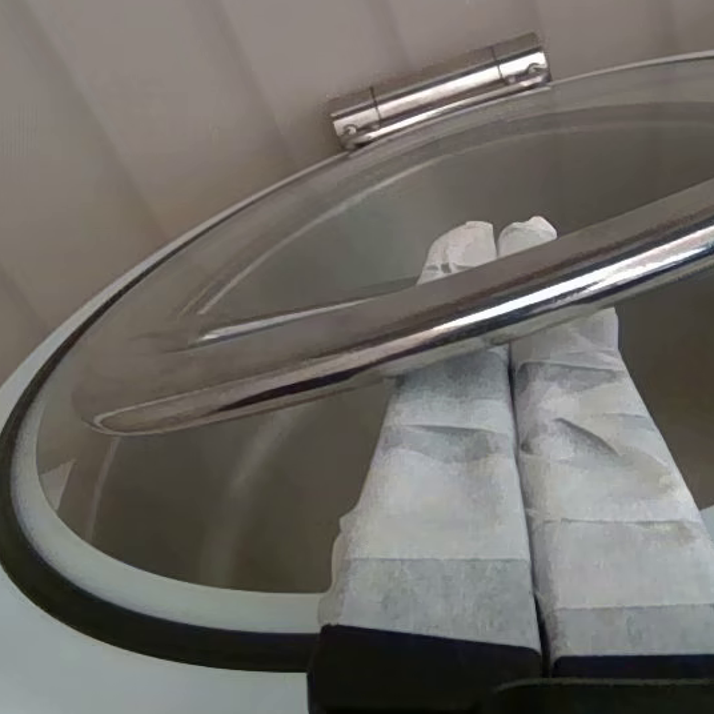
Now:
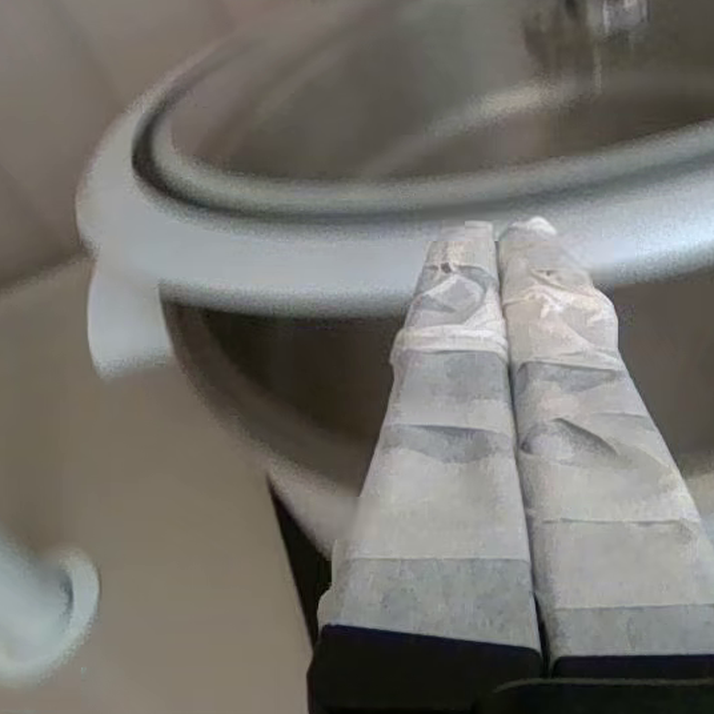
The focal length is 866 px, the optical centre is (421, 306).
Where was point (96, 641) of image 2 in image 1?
out of view
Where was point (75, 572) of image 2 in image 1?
out of view
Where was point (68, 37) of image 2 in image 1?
out of view
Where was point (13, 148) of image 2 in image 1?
out of view
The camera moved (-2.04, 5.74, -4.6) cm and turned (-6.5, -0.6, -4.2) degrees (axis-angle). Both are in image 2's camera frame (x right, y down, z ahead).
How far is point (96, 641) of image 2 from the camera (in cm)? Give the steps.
Match in image 1: out of view, so can't triangulate
Depth by eye ≈ 35.1 cm
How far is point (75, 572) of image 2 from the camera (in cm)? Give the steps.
Match in image 1: out of view, so can't triangulate
Depth by eye ≈ 37.5 cm
